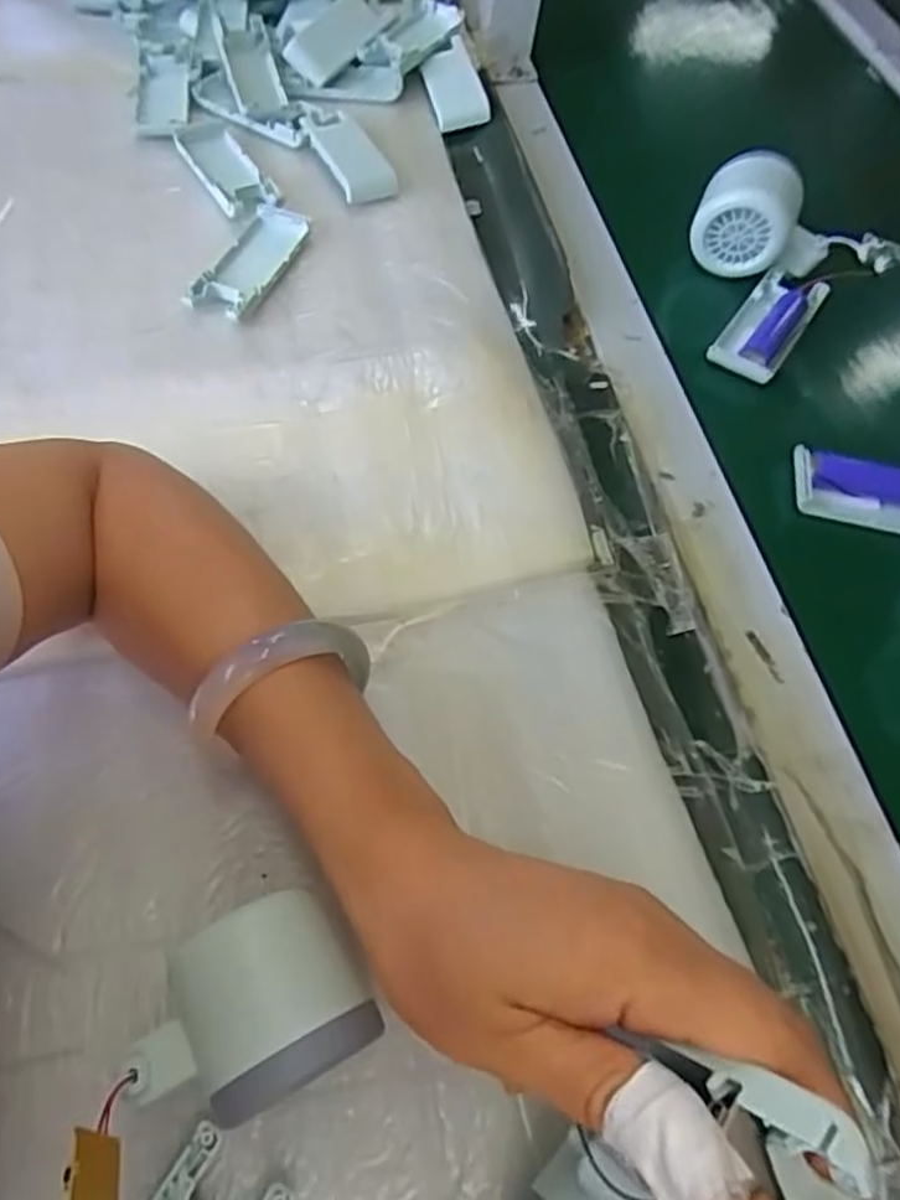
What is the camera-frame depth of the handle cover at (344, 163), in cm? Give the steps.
Opposite edges: (314, 111), (373, 203)
Actual size parallel to the image plane ≈ 7.6 cm
Size in pixels = √((373 - 314)² + (203 - 111)²) = 109 px
Focal length ≈ 770 px
Depth = focal length · actual size / size in pixels = 770 · 7.6 / 109 = 53.7 cm
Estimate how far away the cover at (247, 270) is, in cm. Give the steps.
Opposite edges: (286, 209), (198, 308)
Actual size parallel to the image plane ≈ 8.3 cm
Size in pixels = √((286 - 198)² + (308 - 209)²) = 132 px
Depth = focal length · actual size / size in pixels = 770 · 8.3 / 132 = 48.4 cm
